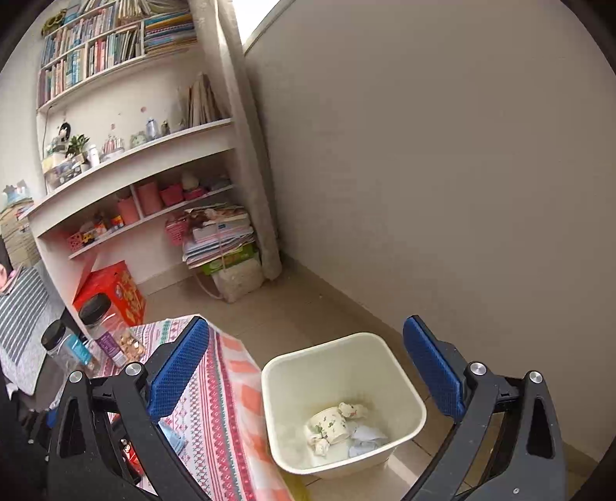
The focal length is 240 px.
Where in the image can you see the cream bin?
(284, 426)

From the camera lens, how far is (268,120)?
822 millimetres

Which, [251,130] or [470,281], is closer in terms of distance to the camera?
[470,281]

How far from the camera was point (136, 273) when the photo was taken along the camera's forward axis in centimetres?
111.6

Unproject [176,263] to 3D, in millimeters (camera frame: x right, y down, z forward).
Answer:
(-762, 75, 1241)

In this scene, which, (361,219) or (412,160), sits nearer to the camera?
(412,160)

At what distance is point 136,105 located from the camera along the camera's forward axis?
0.849 meters

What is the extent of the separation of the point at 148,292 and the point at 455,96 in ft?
5.129

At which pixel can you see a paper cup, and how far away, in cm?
(332, 424), 43.5 cm

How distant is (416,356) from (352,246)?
1.965ft

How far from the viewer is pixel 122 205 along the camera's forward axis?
34.38 inches

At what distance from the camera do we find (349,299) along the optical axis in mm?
792

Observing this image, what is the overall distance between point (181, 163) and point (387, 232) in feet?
2.447

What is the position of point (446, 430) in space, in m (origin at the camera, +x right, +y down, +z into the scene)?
(0.331, 0.426, 0.375)

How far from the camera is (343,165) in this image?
1.928ft

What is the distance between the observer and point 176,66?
2.860 feet

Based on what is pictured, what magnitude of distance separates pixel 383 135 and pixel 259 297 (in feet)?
2.687

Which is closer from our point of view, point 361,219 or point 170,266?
point 361,219

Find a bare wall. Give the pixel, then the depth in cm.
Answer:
[443,193], 37.4 cm

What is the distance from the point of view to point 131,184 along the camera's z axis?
0.851 metres
